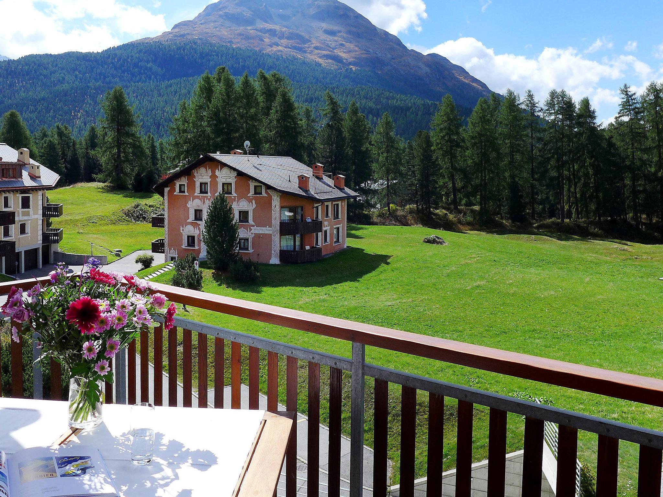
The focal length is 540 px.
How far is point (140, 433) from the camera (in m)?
1.610
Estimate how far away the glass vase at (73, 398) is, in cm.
178.3
